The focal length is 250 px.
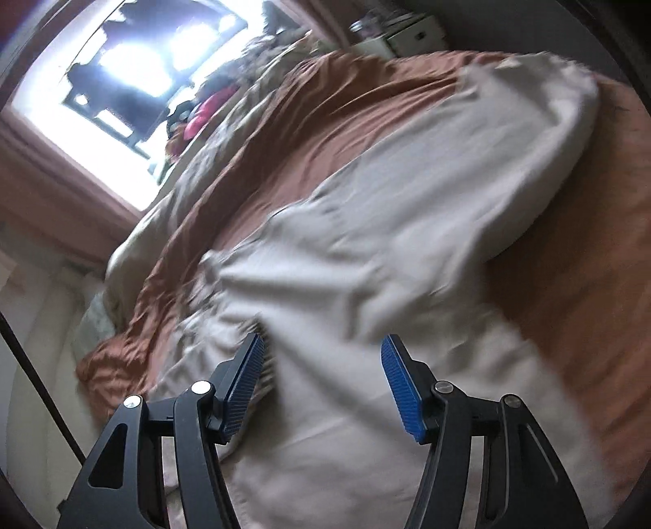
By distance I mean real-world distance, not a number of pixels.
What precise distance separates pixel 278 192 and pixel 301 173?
0.058 m

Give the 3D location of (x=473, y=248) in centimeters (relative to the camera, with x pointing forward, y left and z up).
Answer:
(15.1, -10.5, 1.6)

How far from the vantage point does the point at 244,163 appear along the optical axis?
56.7 cm

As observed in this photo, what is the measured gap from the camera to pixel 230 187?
0.581 m

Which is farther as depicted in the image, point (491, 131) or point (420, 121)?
point (420, 121)

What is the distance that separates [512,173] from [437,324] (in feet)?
0.462

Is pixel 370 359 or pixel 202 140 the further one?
pixel 202 140

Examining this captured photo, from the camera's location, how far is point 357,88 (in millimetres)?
435

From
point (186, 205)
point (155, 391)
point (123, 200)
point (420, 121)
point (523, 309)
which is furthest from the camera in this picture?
point (123, 200)

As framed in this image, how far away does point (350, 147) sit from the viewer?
13.78 inches

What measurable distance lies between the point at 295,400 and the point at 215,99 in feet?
5.160

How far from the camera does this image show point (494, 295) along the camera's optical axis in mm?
138

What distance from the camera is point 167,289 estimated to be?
0.654m

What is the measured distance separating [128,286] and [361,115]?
102.3cm

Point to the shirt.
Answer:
[365,253]

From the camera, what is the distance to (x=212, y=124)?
1.161m

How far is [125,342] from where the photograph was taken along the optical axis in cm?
68.2

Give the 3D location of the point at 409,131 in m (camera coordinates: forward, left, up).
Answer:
(0.273, -0.113, 0.177)
